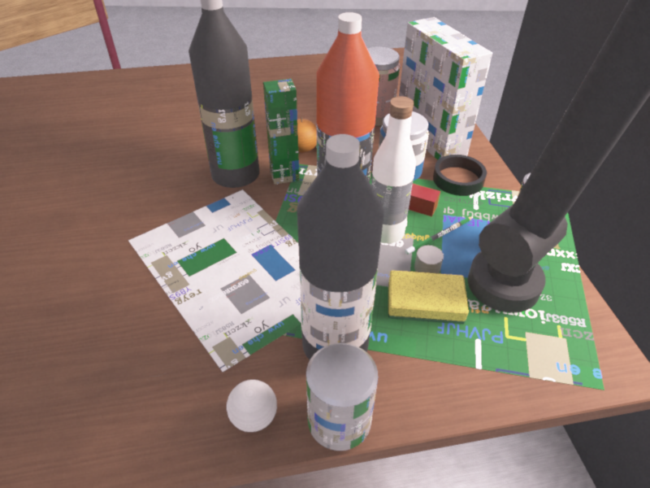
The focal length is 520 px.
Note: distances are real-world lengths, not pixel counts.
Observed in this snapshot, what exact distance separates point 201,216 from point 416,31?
49.7 centimetres

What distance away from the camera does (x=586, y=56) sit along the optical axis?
1.12 meters

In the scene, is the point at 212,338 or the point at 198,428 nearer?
the point at 198,428

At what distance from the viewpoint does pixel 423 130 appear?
2.817 ft

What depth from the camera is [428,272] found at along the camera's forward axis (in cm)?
75.8

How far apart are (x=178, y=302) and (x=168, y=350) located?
0.08 meters

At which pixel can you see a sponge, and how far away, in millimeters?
(427, 297), 704 millimeters

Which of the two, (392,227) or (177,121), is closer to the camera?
(392,227)

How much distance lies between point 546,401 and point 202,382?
16.61 inches

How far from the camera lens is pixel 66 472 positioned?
1.844 feet

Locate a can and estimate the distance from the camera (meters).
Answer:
(340, 395), 0.509 meters

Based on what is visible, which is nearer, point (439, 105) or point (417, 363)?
point (417, 363)

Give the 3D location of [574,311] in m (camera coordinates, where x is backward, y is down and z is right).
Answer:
(-0.724, 0.094, 0.350)

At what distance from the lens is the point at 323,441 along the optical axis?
22.49 inches

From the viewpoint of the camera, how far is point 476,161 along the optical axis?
0.93 m

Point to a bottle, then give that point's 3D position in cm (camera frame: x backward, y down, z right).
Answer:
(395,170), at (-71.7, -10.2, 9.8)

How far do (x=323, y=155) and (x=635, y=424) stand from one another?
911 millimetres

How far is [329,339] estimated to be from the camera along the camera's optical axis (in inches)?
23.85

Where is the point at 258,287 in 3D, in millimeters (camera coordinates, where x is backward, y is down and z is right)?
(-749, 63, -96)

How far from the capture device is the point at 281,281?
75.7 centimetres
